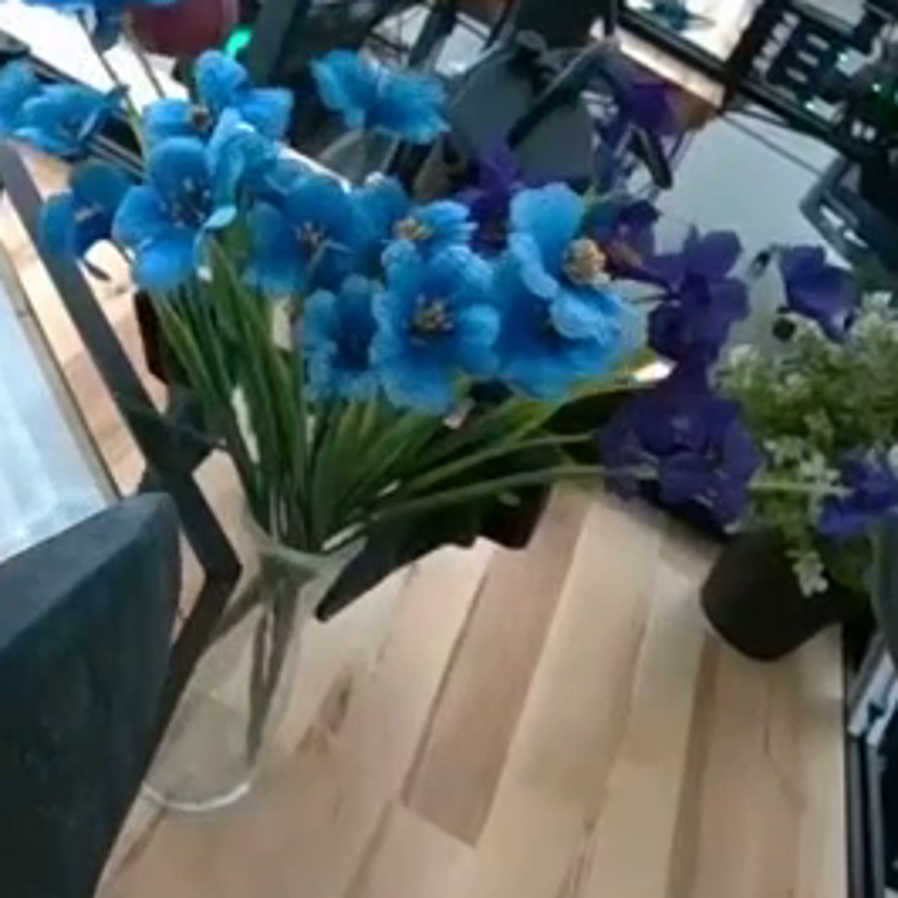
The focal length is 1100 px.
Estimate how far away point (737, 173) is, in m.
3.61
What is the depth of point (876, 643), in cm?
67.3
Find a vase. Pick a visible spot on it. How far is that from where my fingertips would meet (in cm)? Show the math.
Where the fingertips would meet: at (547, 560), depth ≈ 11.0 cm
Vase: at (764, 612), depth ≈ 63.4 cm
Ahead = object depth - fingertip depth = 63.4 - 11.0 = 52.4 cm
Right of the fingertips ≈ 17.5 cm
Down from the fingertips ≈ 12.2 cm
Straight-line distance = √(ahead² + right² + down²) = √(52.4² + 17.5² + 12.2²) = 56.6 cm
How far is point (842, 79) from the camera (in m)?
1.84
